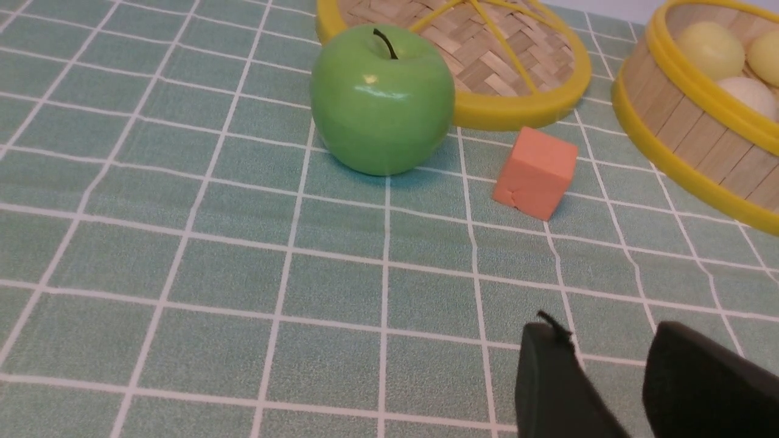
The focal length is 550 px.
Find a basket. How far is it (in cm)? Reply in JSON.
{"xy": [707, 140], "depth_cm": 36.3}
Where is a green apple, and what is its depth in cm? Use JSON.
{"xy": [382, 83], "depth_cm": 27.5}
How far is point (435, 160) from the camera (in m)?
0.34
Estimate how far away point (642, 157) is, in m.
0.40
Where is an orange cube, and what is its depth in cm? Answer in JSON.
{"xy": [539, 168], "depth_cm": 30.9}
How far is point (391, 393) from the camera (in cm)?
23.0
